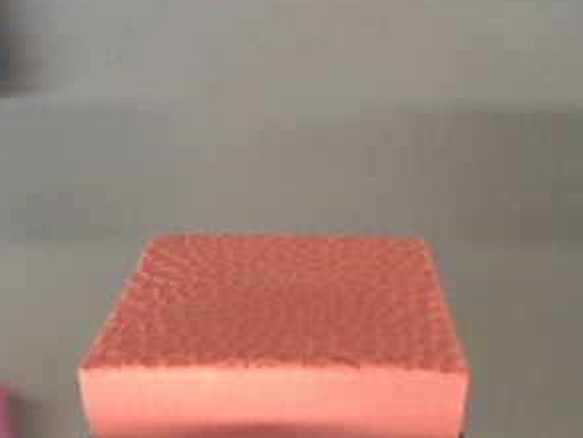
What is the distance between the camera and the orange block at 273,433?
(A) 0.059 metres (B) 0.121 metres
B
What is the distance between the camera and pixel 74,425?
(A) 0.256 metres (B) 0.152 metres (C) 0.431 metres
C
What is the distance between the camera and pixel 464,305?
(A) 0.836 metres (B) 0.387 metres
B
What is the distance between the camera and pixel 361,393?
(A) 0.241 metres (B) 1.015 metres (C) 0.495 metres (D) 0.117 metres
D
What is the distance between the camera and pixel 90,214?
(A) 0.384 metres (B) 0.190 metres (C) 0.094 metres (D) 0.047 metres
A
What is the distance between the camera and pixel 462,70?
(A) 0.343 metres (B) 0.184 metres
A
